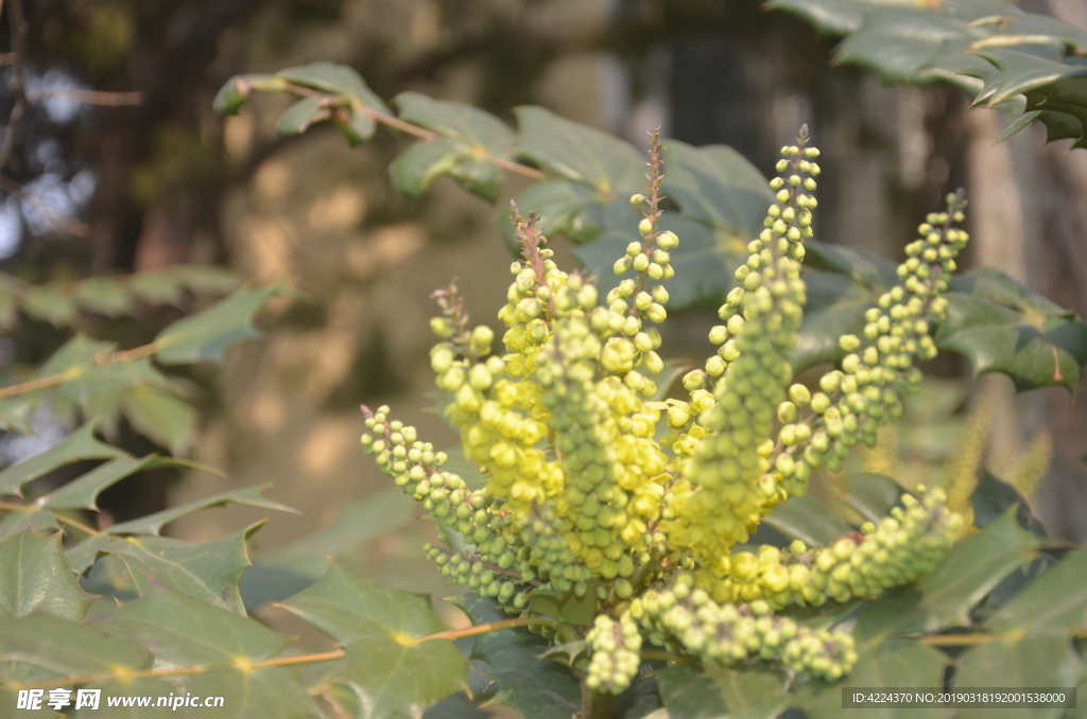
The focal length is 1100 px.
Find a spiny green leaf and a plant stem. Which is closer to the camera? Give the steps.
Spiny green leaf: pixel (178, 564), depth ≈ 34.4 cm
Plant stem: pixel (281, 661), depth ≈ 27.7 cm
Comparison: 27.7 < 34.4
Closer: plant stem
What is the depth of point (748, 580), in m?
0.270
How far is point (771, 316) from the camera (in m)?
0.235
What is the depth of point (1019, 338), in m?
0.369
